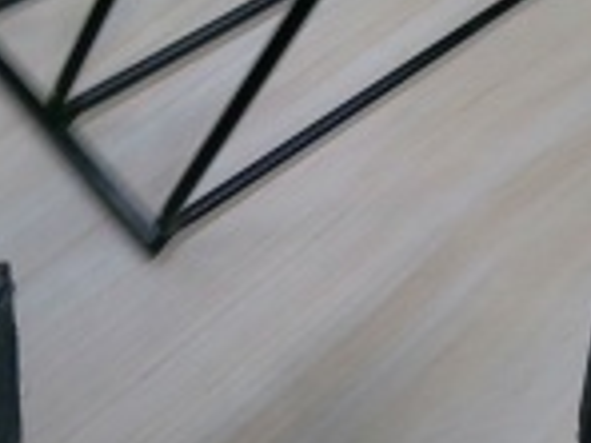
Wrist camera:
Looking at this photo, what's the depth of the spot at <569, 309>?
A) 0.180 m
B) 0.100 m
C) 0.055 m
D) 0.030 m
A)
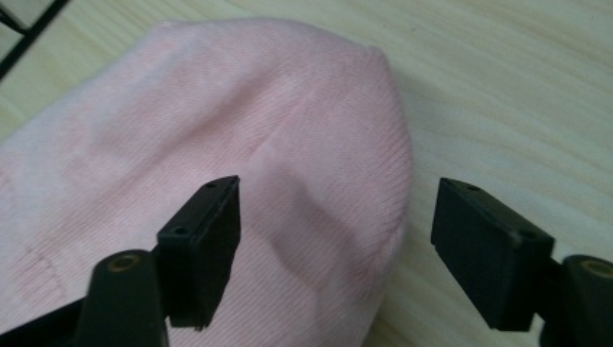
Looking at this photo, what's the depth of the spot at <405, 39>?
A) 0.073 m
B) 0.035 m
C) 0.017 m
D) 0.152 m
D)
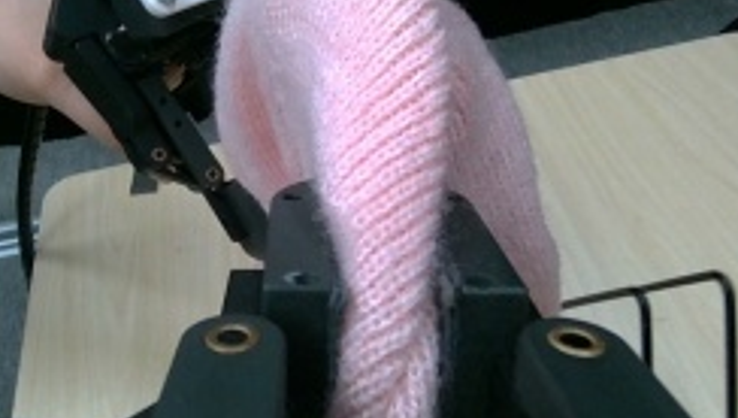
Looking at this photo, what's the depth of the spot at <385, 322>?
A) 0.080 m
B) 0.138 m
A)
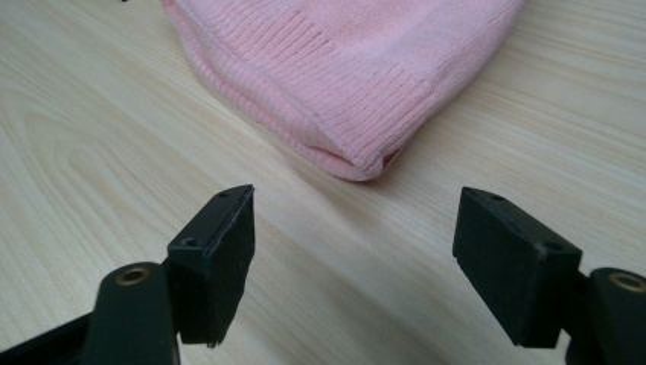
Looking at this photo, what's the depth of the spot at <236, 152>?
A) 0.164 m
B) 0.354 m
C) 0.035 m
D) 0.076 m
A)
